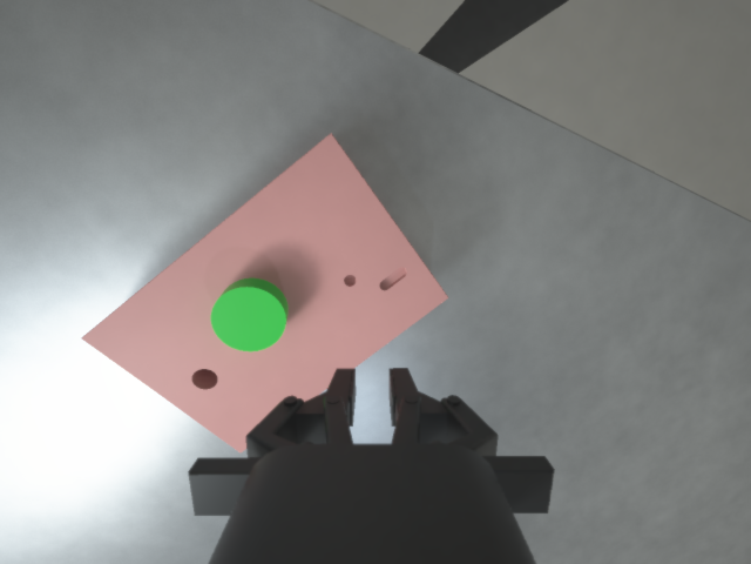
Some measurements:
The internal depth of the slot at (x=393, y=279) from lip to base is 0.4 cm.
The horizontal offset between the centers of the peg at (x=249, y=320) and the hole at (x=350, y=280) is 6.6 cm.
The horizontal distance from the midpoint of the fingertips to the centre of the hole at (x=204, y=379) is 11.4 cm.
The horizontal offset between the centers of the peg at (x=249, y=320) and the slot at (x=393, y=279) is 9.5 cm.
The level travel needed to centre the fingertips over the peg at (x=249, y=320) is 6.5 cm.
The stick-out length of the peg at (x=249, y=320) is 1.7 cm.
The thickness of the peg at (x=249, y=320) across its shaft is 4.4 cm.
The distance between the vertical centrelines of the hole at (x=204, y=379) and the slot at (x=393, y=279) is 14.8 cm.
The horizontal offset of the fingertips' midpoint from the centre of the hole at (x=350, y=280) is 1.8 cm.
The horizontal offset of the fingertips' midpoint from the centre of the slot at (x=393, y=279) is 3.3 cm.
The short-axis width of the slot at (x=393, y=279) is 0.8 cm.
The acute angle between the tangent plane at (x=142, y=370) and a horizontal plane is 0 deg.
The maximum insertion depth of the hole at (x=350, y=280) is 0.4 cm.
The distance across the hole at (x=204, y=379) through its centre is 1.7 cm.
